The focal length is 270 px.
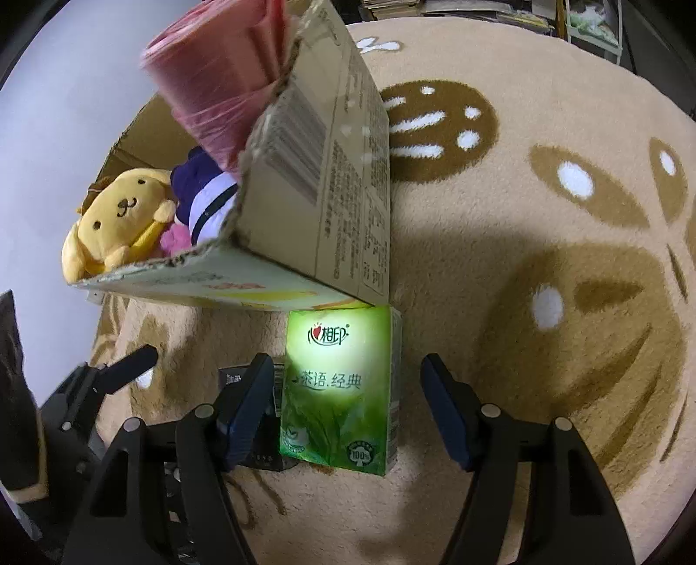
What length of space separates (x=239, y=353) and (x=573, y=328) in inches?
7.97

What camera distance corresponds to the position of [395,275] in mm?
140

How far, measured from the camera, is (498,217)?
124 millimetres

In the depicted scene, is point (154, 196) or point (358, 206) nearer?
point (358, 206)

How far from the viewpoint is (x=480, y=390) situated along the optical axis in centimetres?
10.9

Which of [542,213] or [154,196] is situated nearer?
[542,213]

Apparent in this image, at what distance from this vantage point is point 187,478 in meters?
0.043

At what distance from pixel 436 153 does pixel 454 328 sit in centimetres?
10.7

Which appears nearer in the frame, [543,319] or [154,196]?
[543,319]

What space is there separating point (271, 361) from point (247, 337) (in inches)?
2.74

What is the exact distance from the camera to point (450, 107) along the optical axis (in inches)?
5.93

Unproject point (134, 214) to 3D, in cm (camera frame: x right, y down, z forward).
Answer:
(-14.8, -5.2, 13.8)

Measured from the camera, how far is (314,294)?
8.8 centimetres

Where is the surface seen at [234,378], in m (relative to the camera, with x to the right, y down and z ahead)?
(-0.067, 0.053, 0.143)

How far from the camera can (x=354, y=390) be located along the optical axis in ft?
0.339

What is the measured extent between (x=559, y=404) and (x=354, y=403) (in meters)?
0.101

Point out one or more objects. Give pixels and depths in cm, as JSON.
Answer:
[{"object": "beige carpet", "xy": [522, 217], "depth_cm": 11.8}, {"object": "green tissue pack", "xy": [339, 387], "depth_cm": 10.6}, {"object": "cardboard box", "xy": [330, 174], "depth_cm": 7.6}]

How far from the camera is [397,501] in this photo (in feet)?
0.355
